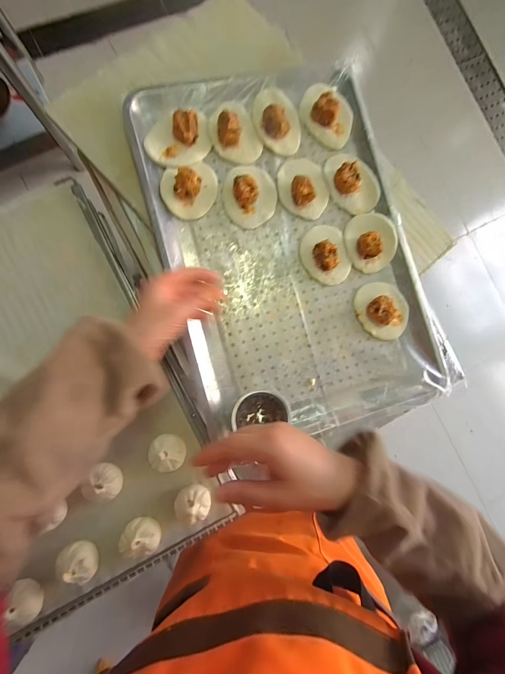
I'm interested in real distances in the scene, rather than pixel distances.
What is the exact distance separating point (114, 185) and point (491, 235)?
1657mm

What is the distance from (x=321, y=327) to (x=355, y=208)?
0.681 ft

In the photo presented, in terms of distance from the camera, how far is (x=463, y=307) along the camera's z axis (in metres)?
1.603

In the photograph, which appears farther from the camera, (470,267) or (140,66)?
(470,267)

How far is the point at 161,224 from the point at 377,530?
1.481 ft

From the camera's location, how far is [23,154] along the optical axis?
1.097 m

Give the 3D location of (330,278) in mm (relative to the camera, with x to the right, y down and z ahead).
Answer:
(128, -96, 478)

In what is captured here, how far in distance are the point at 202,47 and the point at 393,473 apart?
651 millimetres

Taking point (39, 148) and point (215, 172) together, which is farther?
point (39, 148)

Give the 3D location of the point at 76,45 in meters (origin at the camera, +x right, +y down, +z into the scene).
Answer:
(-0.718, -1.186, 1.195)

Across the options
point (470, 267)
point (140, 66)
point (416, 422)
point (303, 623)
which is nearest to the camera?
point (303, 623)

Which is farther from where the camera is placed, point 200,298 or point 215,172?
point 215,172

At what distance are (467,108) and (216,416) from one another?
1.887m

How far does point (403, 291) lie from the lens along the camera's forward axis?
0.491 m

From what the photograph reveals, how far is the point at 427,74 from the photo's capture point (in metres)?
1.462

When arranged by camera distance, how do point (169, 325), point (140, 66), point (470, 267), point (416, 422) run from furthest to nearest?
point (470, 267) → point (416, 422) → point (140, 66) → point (169, 325)

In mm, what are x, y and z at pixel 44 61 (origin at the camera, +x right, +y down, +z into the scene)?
(-826, -1097, 1166)

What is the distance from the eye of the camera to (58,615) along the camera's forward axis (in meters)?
0.432

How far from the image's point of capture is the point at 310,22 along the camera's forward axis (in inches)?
63.19

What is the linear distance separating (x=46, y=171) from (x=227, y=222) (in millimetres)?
1157

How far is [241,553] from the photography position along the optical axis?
0.466 meters

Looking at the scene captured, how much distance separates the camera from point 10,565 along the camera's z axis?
226 mm

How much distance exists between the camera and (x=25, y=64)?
1.027 metres
